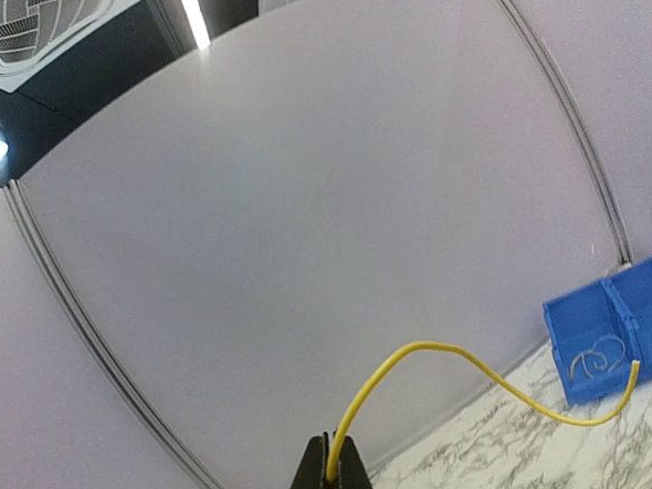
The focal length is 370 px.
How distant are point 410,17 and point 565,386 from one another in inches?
31.70

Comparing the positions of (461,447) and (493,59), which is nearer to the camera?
(461,447)

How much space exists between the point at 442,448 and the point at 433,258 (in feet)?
1.291

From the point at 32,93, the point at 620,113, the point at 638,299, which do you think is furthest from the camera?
the point at 32,93

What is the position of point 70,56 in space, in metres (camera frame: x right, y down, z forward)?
(-2.132, -1.589, 2.349)

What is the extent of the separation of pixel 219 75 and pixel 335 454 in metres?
0.722

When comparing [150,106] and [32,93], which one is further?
[32,93]

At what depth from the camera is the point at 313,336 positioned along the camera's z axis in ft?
2.309

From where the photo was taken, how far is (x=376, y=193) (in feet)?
2.339

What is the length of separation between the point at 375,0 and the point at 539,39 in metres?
0.429

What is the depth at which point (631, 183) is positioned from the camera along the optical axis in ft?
2.331

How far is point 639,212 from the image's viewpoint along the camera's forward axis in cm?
72.6

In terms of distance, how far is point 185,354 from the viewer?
667 mm

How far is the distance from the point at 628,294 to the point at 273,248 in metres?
0.753

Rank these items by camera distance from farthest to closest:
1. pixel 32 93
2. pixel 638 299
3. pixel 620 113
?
pixel 32 93, pixel 620 113, pixel 638 299

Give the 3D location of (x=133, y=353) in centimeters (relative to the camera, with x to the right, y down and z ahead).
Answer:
(-38.3, 21.4, 65.1)

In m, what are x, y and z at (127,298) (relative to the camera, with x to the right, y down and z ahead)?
(-0.384, 0.102, 0.647)

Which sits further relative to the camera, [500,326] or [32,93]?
[32,93]

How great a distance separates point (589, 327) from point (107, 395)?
100.5 cm

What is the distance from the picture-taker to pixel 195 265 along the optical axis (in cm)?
66.6

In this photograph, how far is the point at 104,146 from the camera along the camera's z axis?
2.057ft

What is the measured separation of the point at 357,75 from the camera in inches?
27.50

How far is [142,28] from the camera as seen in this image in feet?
8.364
